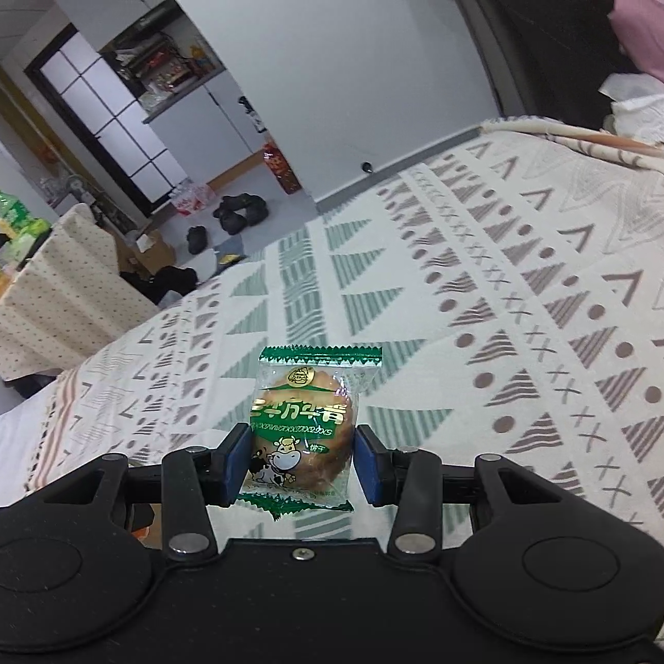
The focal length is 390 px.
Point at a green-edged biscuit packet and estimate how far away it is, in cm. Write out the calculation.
Pixel: (305, 405)
Endpoints: (250, 420), (352, 437)
Apparent span = √((352 − 250)² + (437 − 420)²) = 103 px
Actual span ≈ 3.6 cm
Distance from the camera = focal length × actual span / apparent span = 390 × 3.6 / 103 = 13.6 cm
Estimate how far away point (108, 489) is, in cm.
7.2
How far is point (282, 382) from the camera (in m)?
0.14
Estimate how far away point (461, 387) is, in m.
0.30
